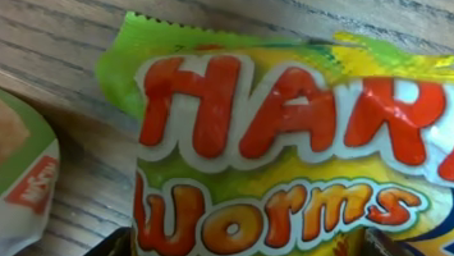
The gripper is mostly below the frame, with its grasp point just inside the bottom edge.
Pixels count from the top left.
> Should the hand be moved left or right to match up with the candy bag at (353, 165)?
The candy bag at (353, 165)? right.
